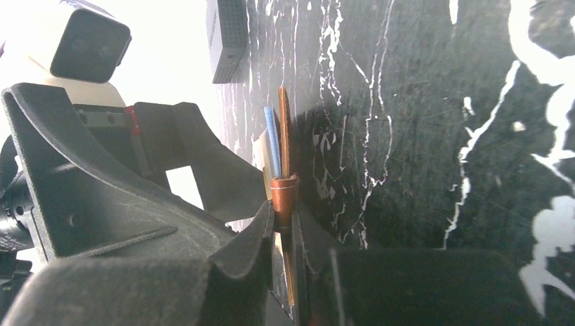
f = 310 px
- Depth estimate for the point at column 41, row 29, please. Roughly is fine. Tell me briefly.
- Depth: 17 centimeters.
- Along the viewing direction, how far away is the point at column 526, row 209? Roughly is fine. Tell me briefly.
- About 7 centimeters.
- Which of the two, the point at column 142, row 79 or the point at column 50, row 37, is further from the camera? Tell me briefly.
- The point at column 142, row 79.
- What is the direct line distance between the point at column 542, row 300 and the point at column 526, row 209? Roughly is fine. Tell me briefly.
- Just about 2 centimeters.
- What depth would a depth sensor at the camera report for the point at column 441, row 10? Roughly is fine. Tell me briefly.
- About 9 centimeters.
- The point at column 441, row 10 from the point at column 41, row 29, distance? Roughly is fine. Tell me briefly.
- ~20 centimeters
